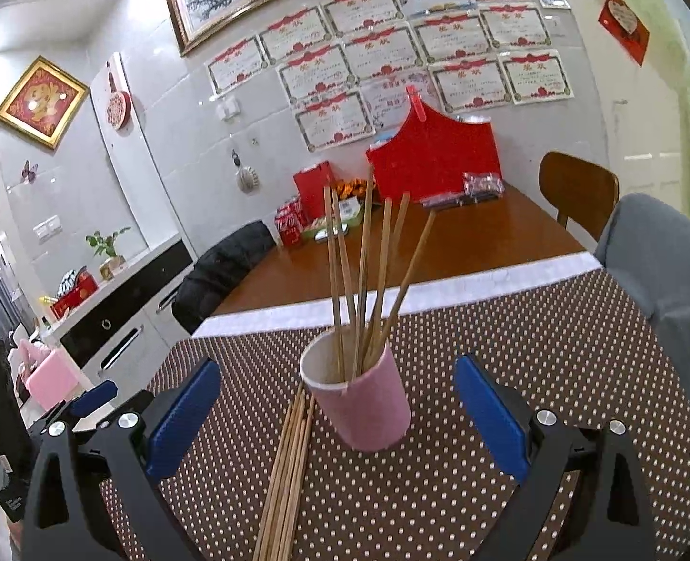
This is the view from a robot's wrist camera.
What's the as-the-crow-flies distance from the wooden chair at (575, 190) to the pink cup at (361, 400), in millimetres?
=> 819 mm.
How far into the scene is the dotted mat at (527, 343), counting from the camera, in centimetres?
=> 29.7 cm.
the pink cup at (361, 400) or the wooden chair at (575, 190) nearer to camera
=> The pink cup.
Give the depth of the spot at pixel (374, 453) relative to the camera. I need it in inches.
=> 10.2 in.
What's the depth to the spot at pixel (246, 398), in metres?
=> 0.386 m.
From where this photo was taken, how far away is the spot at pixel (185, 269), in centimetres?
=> 140.8 cm.
